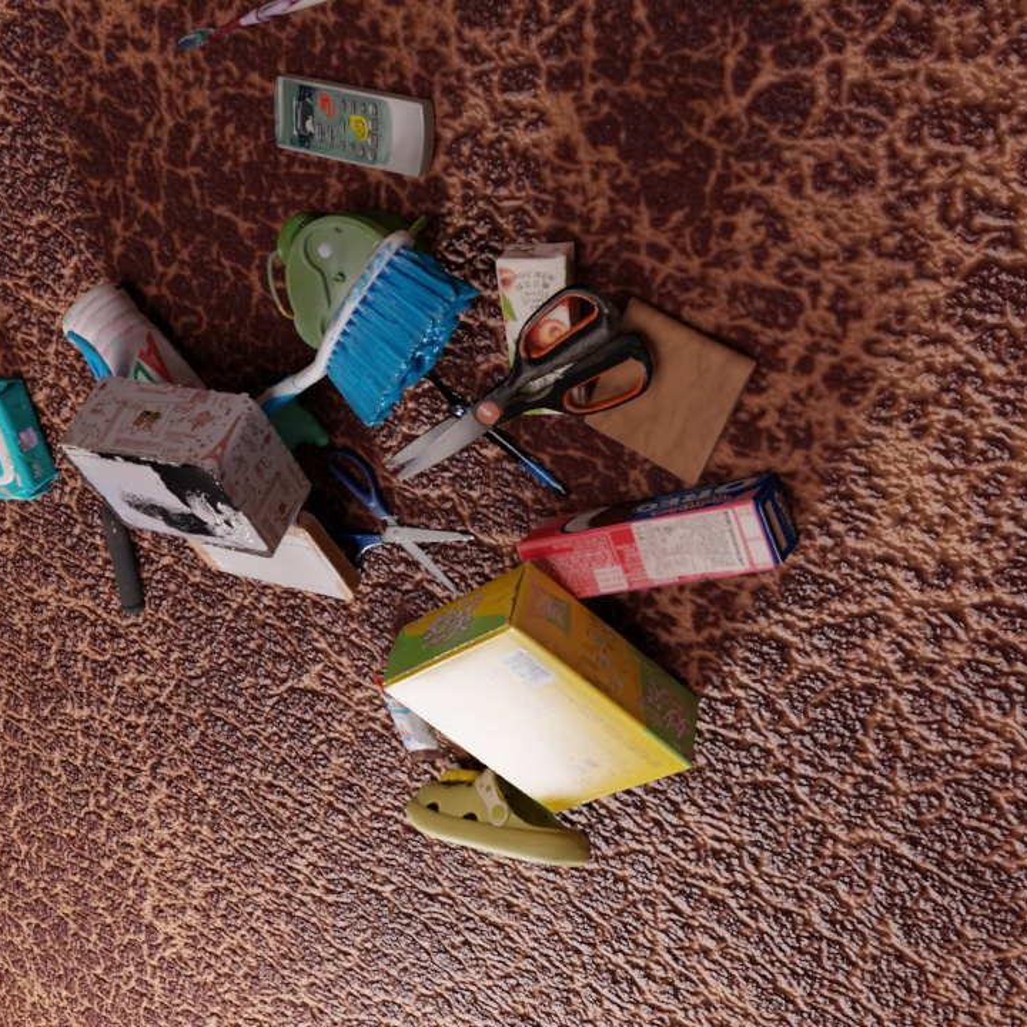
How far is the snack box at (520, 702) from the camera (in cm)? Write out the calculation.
Opposite edges: (438, 608), (654, 780)
Real span ≈ 22.4 cm
Span in the image = √((654 - 438)² + (780 - 608)²) = 276 px
Focal length ≈ 1310 px
Distance = focal length · real span / span in the image = 1310 · 22.4 / 276 = 106.3 cm
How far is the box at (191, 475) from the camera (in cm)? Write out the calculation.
Opposite edges: (61, 442), (358, 584)
Real span ≈ 28.9 cm
Span in the image = √((358 - 61)² + (584 - 442)²) = 329 px
Distance = focal length · real span / span in the image = 1310 · 28.9 / 329 = 115.1 cm
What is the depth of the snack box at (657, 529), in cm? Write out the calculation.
Opposite edges: (519, 558), (787, 504)
Real span ≈ 20.7 cm
Span in the image = √((787 - 519)² + (558 - 504)²) = 273 px
Distance = focal length · real span / span in the image = 1310 · 20.7 / 273 = 99.3 cm
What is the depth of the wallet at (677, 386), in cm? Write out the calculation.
Opposite edges: (694, 329), (633, 451)
Real span ≈ 10.0 cm
Span in the image = √((694 - 633)² + (451 - 329)²) = 136 px
Distance = focal length · real span / span in the image = 1310 · 10.0 / 136 = 96.3 cm
